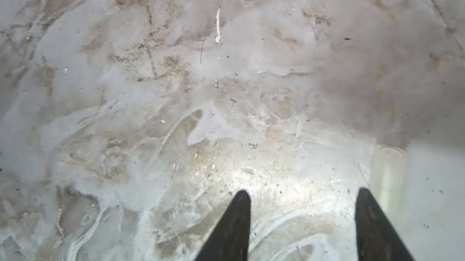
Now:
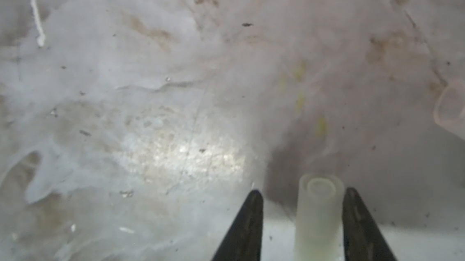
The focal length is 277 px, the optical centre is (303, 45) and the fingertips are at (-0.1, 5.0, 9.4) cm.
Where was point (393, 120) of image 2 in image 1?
[444, 112]
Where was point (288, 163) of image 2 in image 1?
[366, 136]
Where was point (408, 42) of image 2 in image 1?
[456, 58]
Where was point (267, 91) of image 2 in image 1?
[356, 83]
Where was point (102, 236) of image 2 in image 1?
[231, 175]
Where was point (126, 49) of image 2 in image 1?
[268, 48]
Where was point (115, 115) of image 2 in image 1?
[254, 90]
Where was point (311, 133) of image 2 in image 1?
[384, 116]
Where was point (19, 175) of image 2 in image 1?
[186, 124]
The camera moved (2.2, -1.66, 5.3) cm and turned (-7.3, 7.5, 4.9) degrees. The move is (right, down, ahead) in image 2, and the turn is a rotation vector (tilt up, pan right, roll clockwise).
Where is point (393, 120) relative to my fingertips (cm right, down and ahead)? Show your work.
In image 1: (444, 112)
Lens distortion: small
Without the rotation = (444, 112) rotated by (7.3, -7.5, -4.9) degrees = (402, 63)
Parallax in y = 63 - 120 = -57 px
Pixels from centre = 63 - 45 = 18 px
Depth = (focal length * move down - pixels from centre * move ahead) / parallax = (277 * (-1.66) - 18 * 5.3) / (-57) = (-459.82 - 95.4) / (-57) = -555.22 / (-57) = 9.7 cm
Right of the camera = (x - centre x) * depth / focal length = (393 - 303) * 9.7 / 277 = 3.2 cm
Down from the camera = (y - centre y) * depth / focal length = (120 - 45) * 9.7 / 277 = 2.6 cm
Offset = (right, down, depth) - fingertips = (3.2, 2.6, 9.7) - (-0.1, 5.0, 9.4) = (3.3, -2.4, 0.3) cm
Between the fingers? no
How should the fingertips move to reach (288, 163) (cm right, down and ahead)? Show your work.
In image 1: (366, 136)
Lens distortion: small
Without the rotation = (366, 136) rotated by (7.3, -7.5, -4.9) degrees = (333, 93)
Parallax in y = 93 - 163 = -70 px
Pixels from centre = 93 - 45 = 48 px
Depth = (focal length * move down - pixels from centre * move ahead) / parallax = (277 * (-1.66) - 48 * 5.3) / (-70) = (-459.82 - 254.4) / (-70) = -714.22 / (-70) = 10.2 cm
Right of the camera: about -0.5 cm
Down from the camera: about 4.1 cm
Offset = (right, down, depth) - fingertips = (-0.5, 4.1, 10.2) - (-0.1, 5.0, 9.4) = (-0.4, -0.9, 0.8) cm
Between the fingers? maybe
